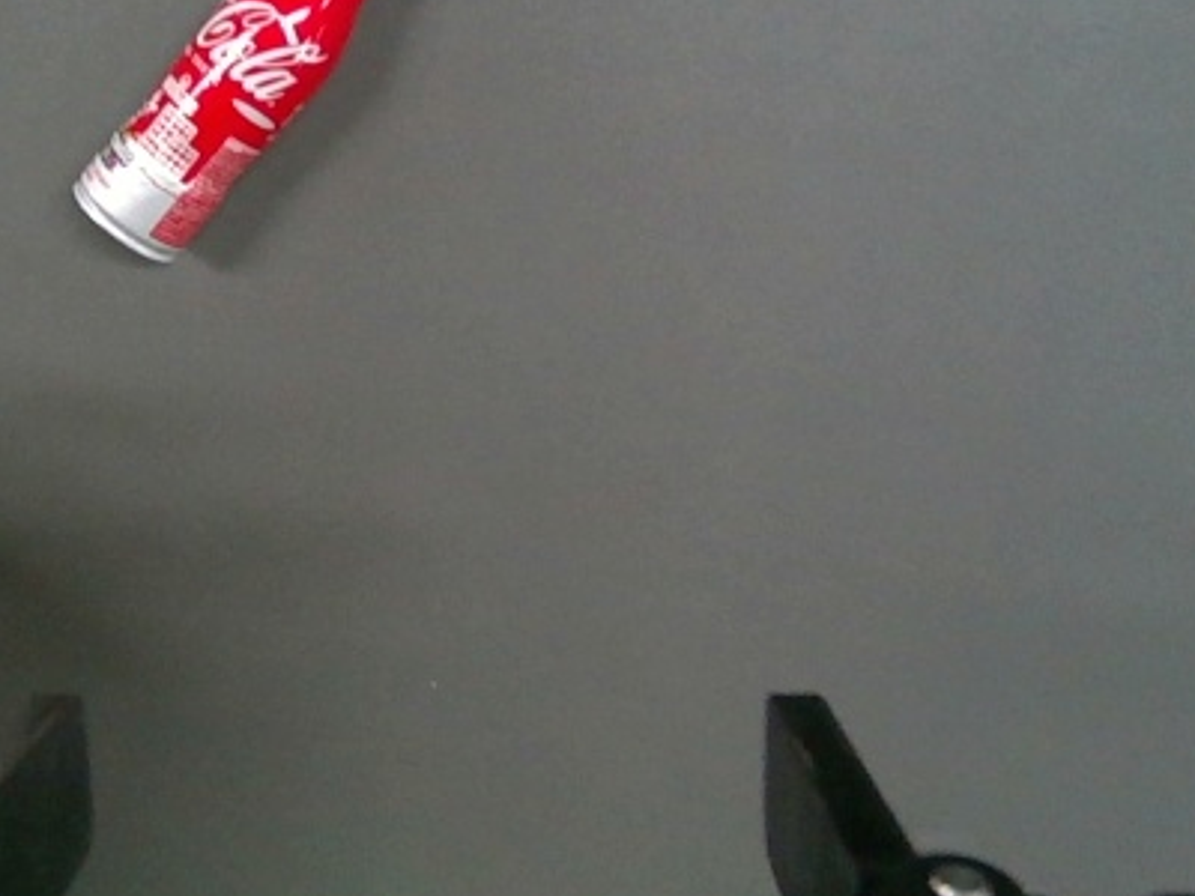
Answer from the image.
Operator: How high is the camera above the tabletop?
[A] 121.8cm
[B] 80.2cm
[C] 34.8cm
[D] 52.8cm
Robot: D
